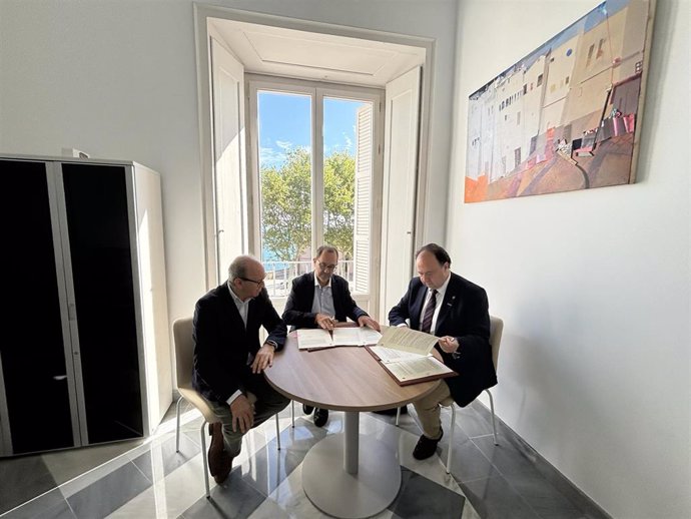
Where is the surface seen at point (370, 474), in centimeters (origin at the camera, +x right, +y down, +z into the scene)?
(13, 110, 160)

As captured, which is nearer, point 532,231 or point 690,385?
point 690,385

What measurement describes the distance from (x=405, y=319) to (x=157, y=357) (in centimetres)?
163

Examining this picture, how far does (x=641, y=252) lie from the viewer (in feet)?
4.01

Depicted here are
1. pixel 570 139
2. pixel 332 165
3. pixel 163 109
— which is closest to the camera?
pixel 570 139

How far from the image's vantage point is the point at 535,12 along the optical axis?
5.56ft

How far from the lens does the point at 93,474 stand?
1652 mm

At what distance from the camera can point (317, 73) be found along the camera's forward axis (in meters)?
2.73

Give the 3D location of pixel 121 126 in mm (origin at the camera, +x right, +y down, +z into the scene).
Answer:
(-1463, -867, 2039)

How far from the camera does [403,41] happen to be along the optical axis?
2.34m

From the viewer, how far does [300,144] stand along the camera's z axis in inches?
114

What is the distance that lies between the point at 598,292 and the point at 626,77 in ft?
2.87

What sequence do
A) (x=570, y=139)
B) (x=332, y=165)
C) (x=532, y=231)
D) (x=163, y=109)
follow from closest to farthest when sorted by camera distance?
1. (x=570, y=139)
2. (x=532, y=231)
3. (x=163, y=109)
4. (x=332, y=165)

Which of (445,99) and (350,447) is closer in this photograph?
(350,447)

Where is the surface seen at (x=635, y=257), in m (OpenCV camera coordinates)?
(1.15, -0.01, 1.24)

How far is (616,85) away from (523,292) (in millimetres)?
1063

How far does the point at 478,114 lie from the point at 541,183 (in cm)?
80

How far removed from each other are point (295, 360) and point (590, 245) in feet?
4.75

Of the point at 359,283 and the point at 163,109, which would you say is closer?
the point at 163,109

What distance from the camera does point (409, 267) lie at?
2.70m

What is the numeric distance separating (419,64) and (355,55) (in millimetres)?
515

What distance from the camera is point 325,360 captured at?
146 cm

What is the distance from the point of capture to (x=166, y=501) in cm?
150
